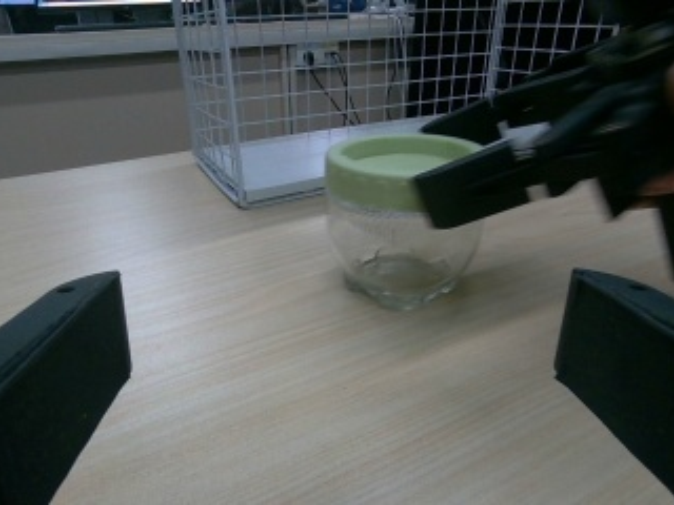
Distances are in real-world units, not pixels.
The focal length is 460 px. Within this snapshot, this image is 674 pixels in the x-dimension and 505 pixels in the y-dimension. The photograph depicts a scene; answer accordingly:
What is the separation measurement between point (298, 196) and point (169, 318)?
177 millimetres

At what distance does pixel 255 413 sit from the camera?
17.4 centimetres

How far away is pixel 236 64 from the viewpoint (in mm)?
1578

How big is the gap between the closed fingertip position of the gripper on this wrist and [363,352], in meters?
0.10

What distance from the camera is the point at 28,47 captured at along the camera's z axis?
1246 mm

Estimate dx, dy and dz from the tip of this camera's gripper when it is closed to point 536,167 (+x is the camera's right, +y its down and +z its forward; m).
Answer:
(0.066, -0.037, 0.047)

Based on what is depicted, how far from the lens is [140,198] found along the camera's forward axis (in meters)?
0.38

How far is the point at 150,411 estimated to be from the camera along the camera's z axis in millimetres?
173

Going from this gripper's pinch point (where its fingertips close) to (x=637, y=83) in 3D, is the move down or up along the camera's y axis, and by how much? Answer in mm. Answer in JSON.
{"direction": "up", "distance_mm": 69}

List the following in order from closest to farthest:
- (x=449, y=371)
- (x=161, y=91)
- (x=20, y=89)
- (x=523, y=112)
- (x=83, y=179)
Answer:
(x=449, y=371) < (x=523, y=112) < (x=83, y=179) < (x=20, y=89) < (x=161, y=91)

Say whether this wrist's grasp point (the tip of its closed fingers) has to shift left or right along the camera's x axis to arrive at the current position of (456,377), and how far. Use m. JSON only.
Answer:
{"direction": "right", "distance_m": 0.047}

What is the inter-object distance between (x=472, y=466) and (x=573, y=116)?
124 millimetres

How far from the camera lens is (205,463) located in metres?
0.15

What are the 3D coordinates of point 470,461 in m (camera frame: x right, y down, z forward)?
(0.045, 0.070, 0.156)

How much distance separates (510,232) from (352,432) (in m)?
0.20

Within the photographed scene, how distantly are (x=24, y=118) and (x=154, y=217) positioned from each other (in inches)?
52.19

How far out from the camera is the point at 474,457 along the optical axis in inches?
6.22

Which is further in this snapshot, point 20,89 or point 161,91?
point 161,91

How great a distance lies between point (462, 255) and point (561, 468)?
98 mm

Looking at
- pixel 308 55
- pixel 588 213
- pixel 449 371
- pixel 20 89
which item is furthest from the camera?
pixel 308 55

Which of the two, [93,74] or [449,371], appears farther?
[93,74]

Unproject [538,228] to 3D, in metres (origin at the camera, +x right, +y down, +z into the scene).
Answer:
(0.138, -0.017, 0.325)

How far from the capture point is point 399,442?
163 mm

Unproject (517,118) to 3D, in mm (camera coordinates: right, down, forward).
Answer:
(92, -69, 240)

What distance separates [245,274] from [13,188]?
0.31 meters

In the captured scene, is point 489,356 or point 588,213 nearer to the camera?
point 489,356

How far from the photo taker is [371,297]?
24.6 centimetres
